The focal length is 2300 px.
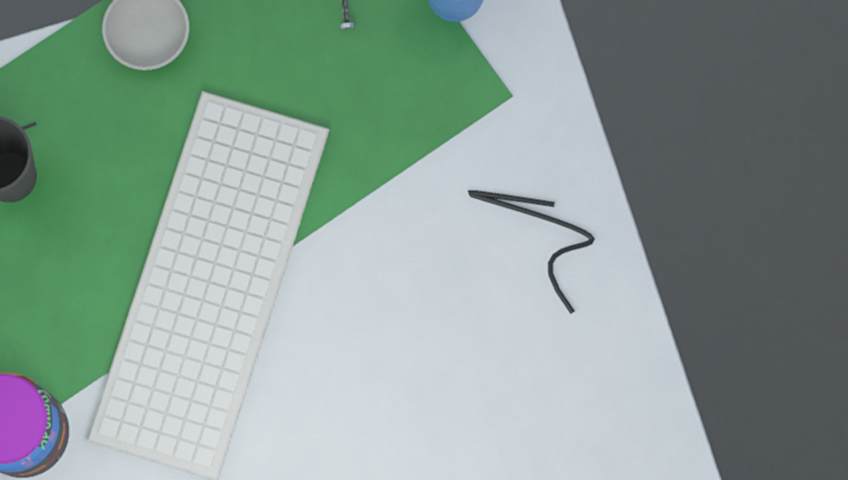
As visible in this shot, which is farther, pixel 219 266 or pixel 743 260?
pixel 743 260

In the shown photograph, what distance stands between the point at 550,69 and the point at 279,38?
0.27 metres

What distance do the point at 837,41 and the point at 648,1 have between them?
265mm

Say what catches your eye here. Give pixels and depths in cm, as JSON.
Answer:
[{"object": "keyboard", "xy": [208, 286], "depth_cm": 221.9}]

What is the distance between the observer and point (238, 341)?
220.7 cm

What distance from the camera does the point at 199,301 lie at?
2.21 metres

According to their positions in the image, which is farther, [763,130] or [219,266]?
[763,130]

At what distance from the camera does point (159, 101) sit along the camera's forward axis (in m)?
2.27

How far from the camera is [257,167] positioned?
7.342 feet

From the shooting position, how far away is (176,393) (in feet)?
7.21

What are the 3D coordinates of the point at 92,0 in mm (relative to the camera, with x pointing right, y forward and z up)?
(-456, 3170, 330)

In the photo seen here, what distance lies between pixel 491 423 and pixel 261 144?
35.1 cm

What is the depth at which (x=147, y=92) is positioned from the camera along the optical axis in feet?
7.44

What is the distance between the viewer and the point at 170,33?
2.27m

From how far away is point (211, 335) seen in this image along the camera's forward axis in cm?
221.1

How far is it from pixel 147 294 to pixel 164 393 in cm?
9.7

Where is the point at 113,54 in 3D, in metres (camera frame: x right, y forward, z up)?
(-0.303, 2.251, 0.181)
